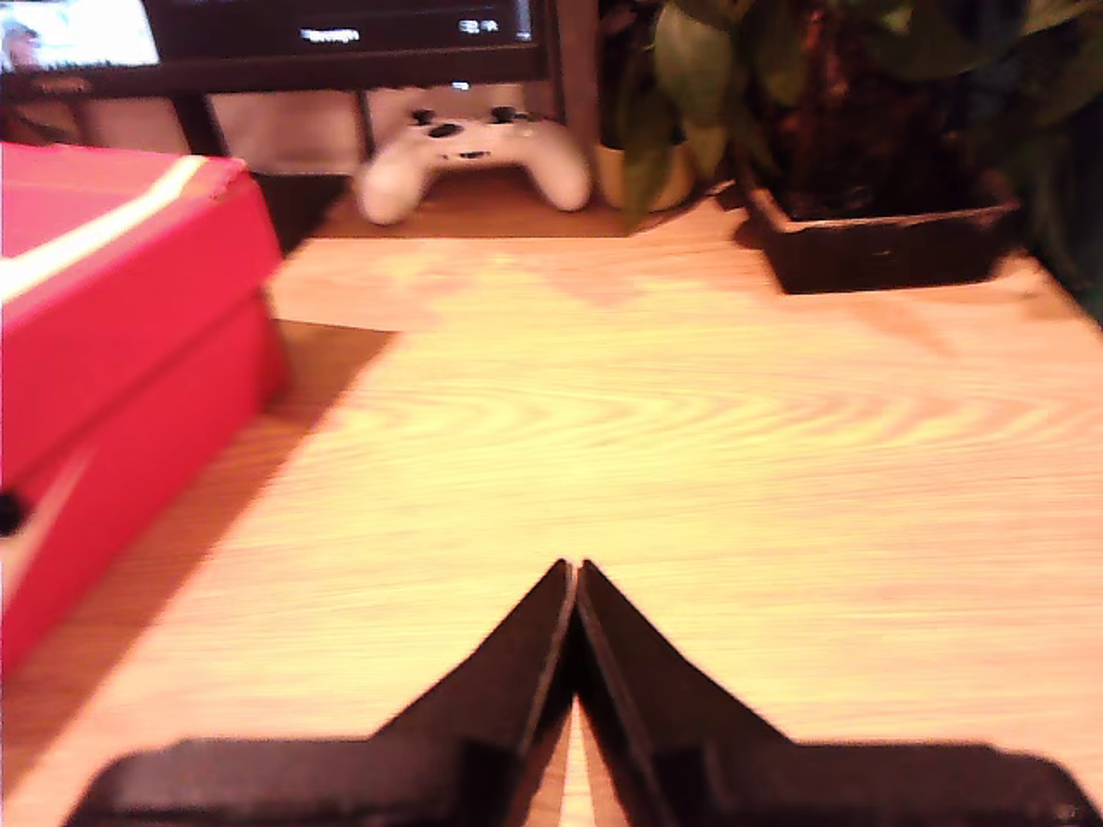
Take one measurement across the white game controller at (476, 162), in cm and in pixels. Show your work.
True size ≈ 15.4 cm
Opposite edges: (359, 171), (581, 154)
Size in pixels = √((581 − 359)² + (171 − 154)²) = 223 px
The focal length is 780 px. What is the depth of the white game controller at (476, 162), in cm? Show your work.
Depth = focal length × true size ÷ size in pixels = 780 × 15.4 ÷ 223 = 53.9 cm
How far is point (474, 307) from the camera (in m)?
0.449
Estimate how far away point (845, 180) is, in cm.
46.9
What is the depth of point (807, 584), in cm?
27.6
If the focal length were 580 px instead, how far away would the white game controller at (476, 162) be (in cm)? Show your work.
Depth = focal length × true size ÷ size in pixels = 580 × 15.4 ÷ 223 = 40.1 cm
